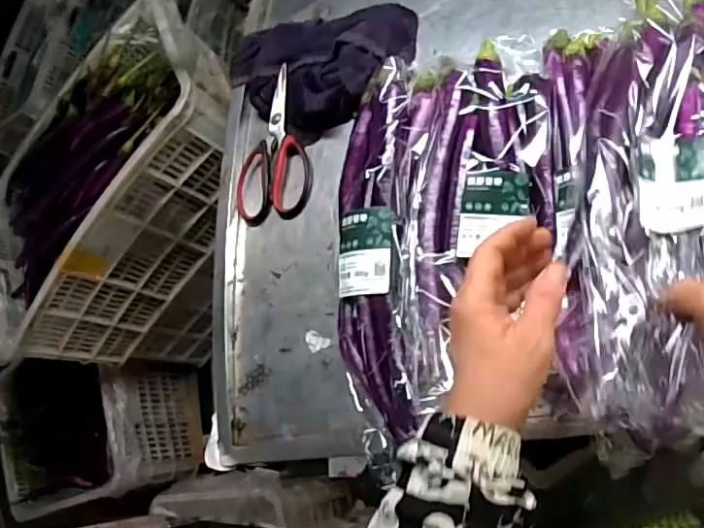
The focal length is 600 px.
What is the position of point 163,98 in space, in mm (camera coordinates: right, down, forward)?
(-400, -328, 1121)

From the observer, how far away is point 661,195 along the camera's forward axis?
1.335 feet

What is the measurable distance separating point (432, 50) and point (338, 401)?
0.389 metres

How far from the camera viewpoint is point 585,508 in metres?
1.139

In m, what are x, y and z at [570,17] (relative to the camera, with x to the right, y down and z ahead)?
(0.212, -0.282, 0.598)

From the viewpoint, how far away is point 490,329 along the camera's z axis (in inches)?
13.48

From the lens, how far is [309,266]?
2.104 ft

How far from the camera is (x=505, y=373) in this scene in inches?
12.86

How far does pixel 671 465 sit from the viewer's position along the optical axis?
1080 millimetres

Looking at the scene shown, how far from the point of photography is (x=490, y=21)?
0.637 meters

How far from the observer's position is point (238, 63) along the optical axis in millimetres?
751

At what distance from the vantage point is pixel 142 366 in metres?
1.443

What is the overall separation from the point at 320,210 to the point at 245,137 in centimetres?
16.1

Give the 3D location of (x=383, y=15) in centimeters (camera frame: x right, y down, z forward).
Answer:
(1.2, -28.8, 66.5)
